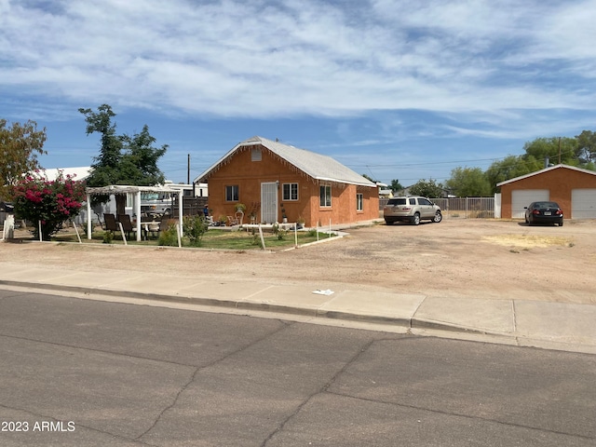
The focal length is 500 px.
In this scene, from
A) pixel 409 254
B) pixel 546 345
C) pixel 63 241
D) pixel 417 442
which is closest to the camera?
pixel 417 442

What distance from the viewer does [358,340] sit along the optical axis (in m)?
6.59

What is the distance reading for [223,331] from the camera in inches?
275

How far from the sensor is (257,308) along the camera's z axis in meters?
8.38

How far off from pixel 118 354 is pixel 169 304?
2935 millimetres

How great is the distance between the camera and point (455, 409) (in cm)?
443

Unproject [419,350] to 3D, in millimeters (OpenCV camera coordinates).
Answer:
(1487, 1555, 6160)

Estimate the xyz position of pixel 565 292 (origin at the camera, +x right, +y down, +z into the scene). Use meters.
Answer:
(4.91, 1.27, 9.23)

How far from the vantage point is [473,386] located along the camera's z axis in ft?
16.2

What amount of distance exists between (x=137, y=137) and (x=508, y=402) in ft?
86.9

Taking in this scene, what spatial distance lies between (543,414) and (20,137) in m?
31.9

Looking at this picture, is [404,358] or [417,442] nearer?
[417,442]

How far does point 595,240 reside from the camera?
19.6m

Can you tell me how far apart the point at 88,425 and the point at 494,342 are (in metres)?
4.92

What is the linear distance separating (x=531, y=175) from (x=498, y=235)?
1560 cm

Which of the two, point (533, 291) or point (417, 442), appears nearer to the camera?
point (417, 442)

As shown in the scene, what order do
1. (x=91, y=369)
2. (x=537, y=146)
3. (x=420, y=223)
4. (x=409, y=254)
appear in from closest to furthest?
(x=91, y=369), (x=409, y=254), (x=420, y=223), (x=537, y=146)

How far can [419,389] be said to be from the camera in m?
4.88

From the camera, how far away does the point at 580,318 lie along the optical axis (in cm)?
747

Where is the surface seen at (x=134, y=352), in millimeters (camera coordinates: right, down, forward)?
(-1945, 1535, 5992)

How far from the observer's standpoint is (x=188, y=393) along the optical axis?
4.72m

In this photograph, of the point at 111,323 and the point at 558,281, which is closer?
the point at 111,323

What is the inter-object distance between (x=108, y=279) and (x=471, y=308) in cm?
747
